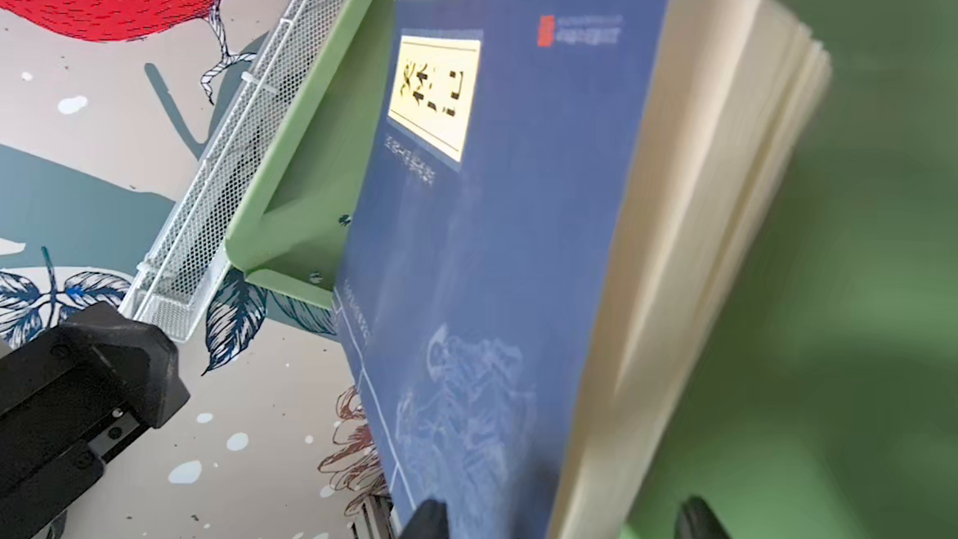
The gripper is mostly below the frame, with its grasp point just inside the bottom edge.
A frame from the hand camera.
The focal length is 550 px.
camera image wise should i go up or down to be aiming at the book at (506, 161) I'd say up.
Say how the jaws should travel, in their own frame, to arrive at the yellow label at (435, 72). A rough figure will do. The fingertips need to go 4 centimetres left, 4 centimetres up and 14 centimetres forward.
how far in front of the tool tip is the book at (506, 161), along the approach
A rough figure will do. Roughly 6 centimetres ahead of the tips.
